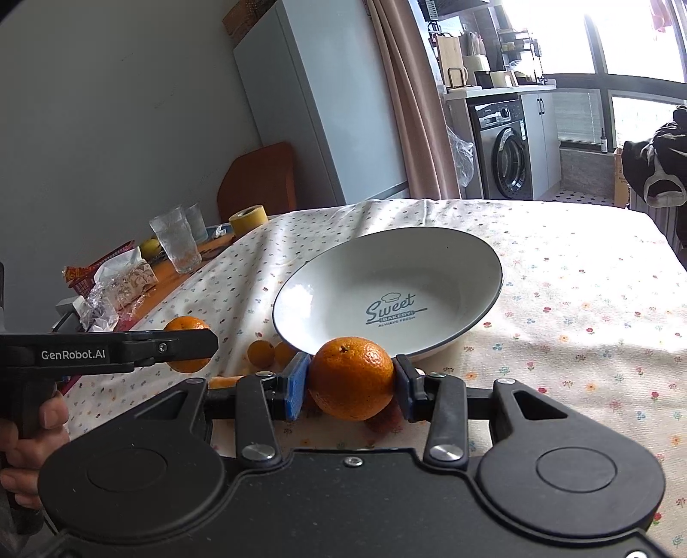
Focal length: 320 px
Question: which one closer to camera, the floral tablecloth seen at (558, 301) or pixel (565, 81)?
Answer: The floral tablecloth seen at (558, 301).

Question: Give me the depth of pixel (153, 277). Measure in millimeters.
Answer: 564 mm.

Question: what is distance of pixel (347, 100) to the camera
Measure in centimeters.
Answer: 100.5 cm.

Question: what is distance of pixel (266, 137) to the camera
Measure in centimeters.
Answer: 129.8 cm.

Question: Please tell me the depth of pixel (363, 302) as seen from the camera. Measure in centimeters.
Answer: 31.1 cm.

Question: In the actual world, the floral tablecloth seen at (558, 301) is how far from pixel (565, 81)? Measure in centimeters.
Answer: 268.8 cm.

